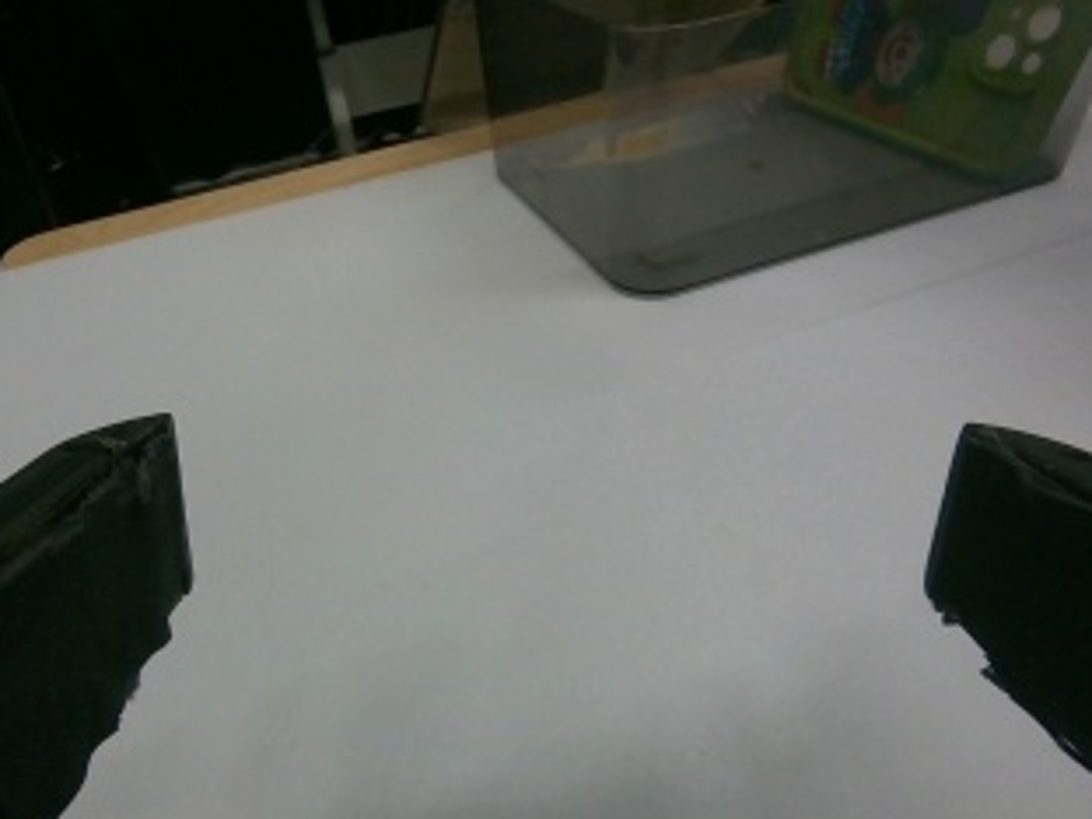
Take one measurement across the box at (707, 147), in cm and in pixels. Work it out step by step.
True size ≈ 25.3 cm
Edges: (495, 147), (1069, 147)
Size in pixels = 1069 − 495 = 574 px
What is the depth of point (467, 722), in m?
0.174
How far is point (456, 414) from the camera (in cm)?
25.9
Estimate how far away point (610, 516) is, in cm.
21.7
